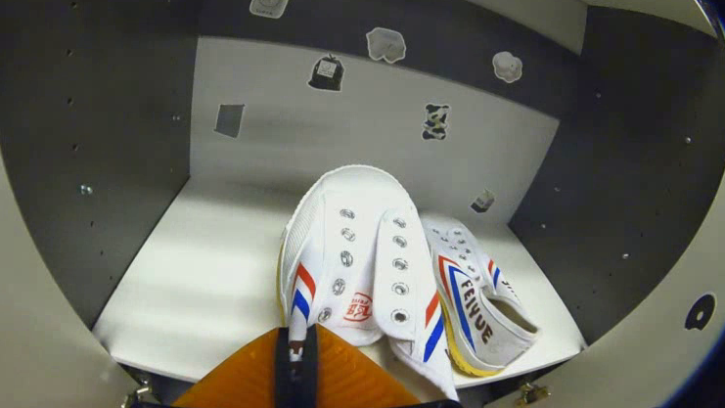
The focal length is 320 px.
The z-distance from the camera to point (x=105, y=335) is 5.9 inches.
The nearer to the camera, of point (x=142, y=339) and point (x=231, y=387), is point (x=231, y=387).
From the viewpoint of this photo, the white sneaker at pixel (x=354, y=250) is 6.7 inches away.
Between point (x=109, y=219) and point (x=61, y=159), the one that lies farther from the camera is point (x=109, y=219).
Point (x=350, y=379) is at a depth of 3.7 inches.
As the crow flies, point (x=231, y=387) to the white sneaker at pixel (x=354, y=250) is 4.1 inches.
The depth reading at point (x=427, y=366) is 5.2 inches.
